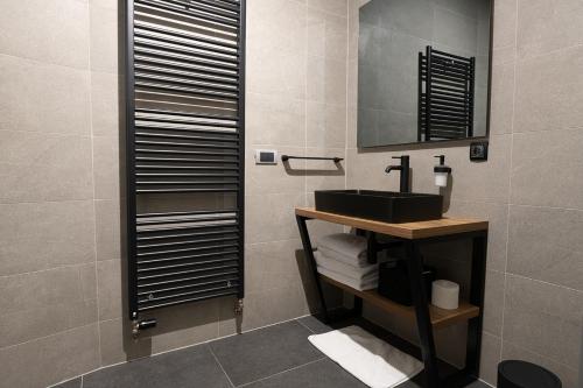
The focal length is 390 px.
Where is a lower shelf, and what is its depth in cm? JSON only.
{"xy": [409, 310], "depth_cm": 170.2}
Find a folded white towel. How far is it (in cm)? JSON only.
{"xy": [367, 357], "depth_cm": 193.5}
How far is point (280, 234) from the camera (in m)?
2.275
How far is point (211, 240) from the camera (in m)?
1.993
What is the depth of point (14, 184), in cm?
161.0
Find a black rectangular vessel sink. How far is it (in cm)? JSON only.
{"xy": [380, 205], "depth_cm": 168.9}
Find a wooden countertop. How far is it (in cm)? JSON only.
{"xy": [400, 228], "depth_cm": 155.9}
